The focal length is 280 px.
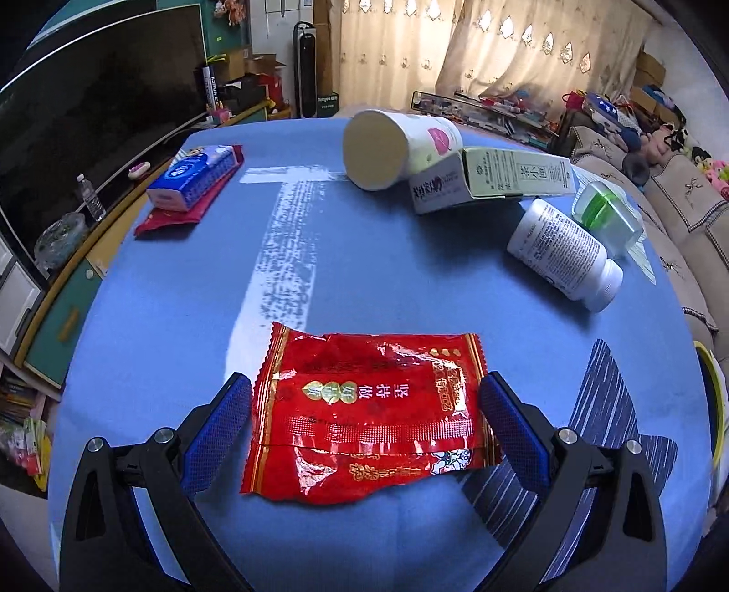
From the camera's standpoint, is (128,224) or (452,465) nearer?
(452,465)

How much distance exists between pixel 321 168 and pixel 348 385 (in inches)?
7.76

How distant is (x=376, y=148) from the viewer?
0.180 metres

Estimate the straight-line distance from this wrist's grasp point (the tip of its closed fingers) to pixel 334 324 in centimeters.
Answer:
3.0

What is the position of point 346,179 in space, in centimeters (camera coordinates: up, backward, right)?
(10.4, -22.5, -1.4)

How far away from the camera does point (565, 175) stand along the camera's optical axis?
153 millimetres

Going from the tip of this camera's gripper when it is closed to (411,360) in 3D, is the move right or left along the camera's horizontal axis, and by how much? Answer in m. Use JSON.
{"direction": "right", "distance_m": 0.023}

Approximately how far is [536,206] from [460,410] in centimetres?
13.4

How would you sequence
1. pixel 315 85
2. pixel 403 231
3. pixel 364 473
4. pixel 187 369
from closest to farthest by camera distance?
pixel 364 473
pixel 187 369
pixel 403 231
pixel 315 85

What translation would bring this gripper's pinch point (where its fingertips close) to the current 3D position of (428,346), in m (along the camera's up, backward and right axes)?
(0.012, -0.002, 0.032)

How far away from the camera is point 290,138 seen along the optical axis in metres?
0.256

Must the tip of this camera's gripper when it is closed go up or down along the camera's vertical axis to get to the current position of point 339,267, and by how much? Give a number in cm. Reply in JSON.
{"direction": "up", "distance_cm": 5.4}

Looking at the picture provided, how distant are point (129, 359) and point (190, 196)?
0.442 ft

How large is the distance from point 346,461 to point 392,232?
5.71 inches

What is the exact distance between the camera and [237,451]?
0.342ft

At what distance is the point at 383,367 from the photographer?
12.4 centimetres

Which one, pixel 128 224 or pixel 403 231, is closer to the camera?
pixel 403 231

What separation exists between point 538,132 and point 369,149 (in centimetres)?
244.8

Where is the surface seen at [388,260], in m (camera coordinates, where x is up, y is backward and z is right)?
(0.025, -0.173, 0.017)

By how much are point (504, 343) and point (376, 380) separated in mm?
78

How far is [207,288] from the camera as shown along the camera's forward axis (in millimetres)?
155

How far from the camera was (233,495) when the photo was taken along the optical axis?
0.303ft

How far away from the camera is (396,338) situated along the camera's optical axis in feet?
0.443

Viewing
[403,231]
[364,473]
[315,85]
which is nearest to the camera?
[364,473]

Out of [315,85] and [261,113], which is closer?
[261,113]

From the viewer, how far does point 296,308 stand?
0.492ft

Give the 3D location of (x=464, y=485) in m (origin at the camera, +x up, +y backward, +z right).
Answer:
(-0.084, -0.100, 0.046)
